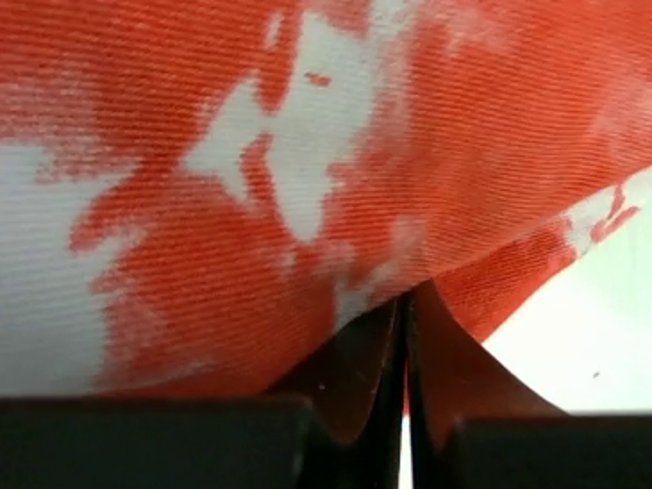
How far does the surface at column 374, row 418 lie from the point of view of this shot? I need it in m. ~0.08 m
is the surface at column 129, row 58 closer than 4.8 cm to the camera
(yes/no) no
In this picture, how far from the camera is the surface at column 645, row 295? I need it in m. ~0.25 m
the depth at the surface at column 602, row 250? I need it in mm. ~224 mm
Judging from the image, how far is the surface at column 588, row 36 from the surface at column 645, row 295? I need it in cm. ~16 cm
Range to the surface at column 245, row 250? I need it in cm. ~11 cm
